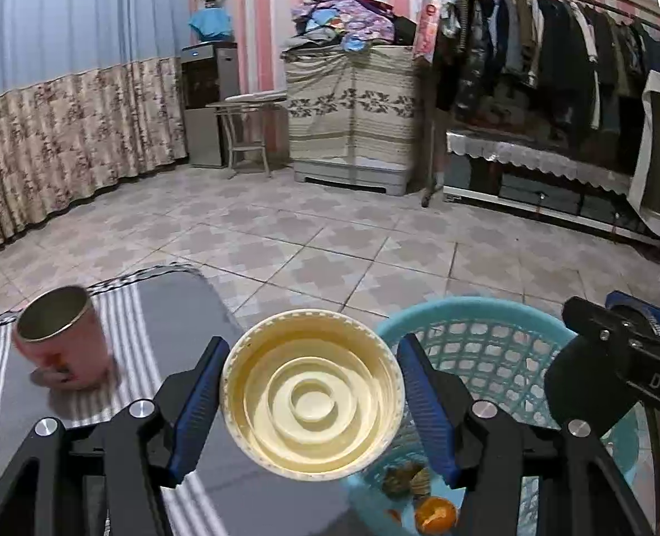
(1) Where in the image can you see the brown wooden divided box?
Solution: not in view
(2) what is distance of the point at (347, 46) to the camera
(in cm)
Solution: 155.3
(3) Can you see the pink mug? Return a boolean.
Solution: true
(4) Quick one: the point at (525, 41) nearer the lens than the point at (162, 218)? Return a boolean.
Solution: true
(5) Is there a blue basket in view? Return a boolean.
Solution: true
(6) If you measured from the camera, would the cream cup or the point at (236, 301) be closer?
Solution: cream cup
